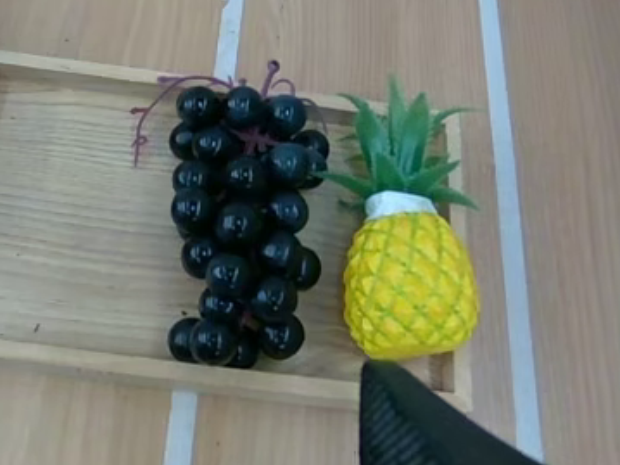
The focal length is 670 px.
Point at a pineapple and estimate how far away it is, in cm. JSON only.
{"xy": [411, 298], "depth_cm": 27.4}
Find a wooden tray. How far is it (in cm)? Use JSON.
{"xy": [44, 263], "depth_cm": 32.4}
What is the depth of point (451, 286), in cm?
27.6
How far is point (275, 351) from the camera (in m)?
0.293
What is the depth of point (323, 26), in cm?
41.1
